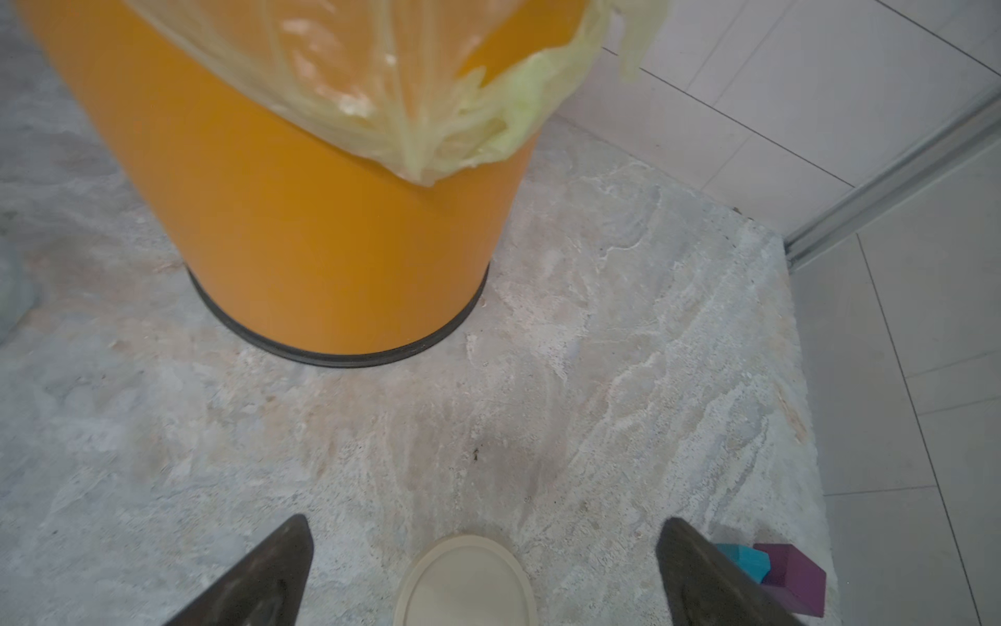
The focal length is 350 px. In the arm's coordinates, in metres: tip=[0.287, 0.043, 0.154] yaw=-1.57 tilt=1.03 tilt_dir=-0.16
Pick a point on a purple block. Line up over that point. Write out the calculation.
Purple block: at (794, 581)
Spot straight below the gripper: (428, 545)
Offset right in the image: about 0.246 m
Offset up in the image: about -0.017 m
Image right, in the arm's axes = (cos(yaw), sin(yaw)) = (cos(-1.57), sin(-1.57)) = (0.001, -1.000)
Image up, in the arm's axes = (-sin(yaw), cos(yaw)) = (1.000, 0.001)
Move = offset right * image right + offset up * image up = 0.246 * (0.001, -1.000) + (-0.017) * (1.000, 0.001) = (-0.017, -0.246) m
Goal = tip + move = (0.287, 0.043) + (-0.017, -0.246) = (0.270, -0.203) m
Length of the move = sqrt((-0.017)^2 + (-0.246)^2) = 0.247 m
Lined up before moving (within 0.02 m)? 0.247 >= 0.02, so no
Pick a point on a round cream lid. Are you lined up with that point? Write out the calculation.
Round cream lid: at (464, 585)
Spot straight below the gripper: (428, 545)
Offset right in the image: about 0.022 m
Offset up in the image: about -0.018 m
Image right, in the arm's axes = (cos(yaw), sin(yaw)) = (cos(-1.57), sin(-1.57)) = (0.001, -1.000)
Image up, in the arm's axes = (-sin(yaw), cos(yaw)) = (1.000, 0.001)
Move = offset right * image right + offset up * image up = 0.022 * (0.001, -1.000) + (-0.018) * (1.000, 0.001) = (-0.018, -0.022) m
Goal = tip + move = (0.287, 0.043) + (-0.018, -0.022) = (0.269, 0.021) m
Length of the move = sqrt((-0.018)^2 + (-0.022)^2) = 0.028 m
Lined up (within 0.02 m)? 0.028 >= 0.02, so no
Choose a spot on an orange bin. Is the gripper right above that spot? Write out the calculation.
Orange bin: at (339, 259)
Spot straight below the gripper: (428, 545)
Offset right in the image: about -0.063 m
Offset up in the image: about 0.100 m
Image right, in the arm's axes = (cos(yaw), sin(yaw)) = (cos(-1.57), sin(-1.57)) = (0.001, -1.000)
Image up, in the arm's axes = (-sin(yaw), cos(yaw)) = (1.000, 0.001)
Move = offset right * image right + offset up * image up = -0.063 * (0.001, -1.000) + 0.100 * (1.000, 0.001) = (0.100, 0.063) m
Goal = tip + move = (0.287, 0.043) + (0.100, 0.063) = (0.387, 0.106) m
Length of the move = sqrt(0.100^2 + 0.063^2) = 0.118 m
Lined up (within 0.02 m)? 0.118 >= 0.02, so no
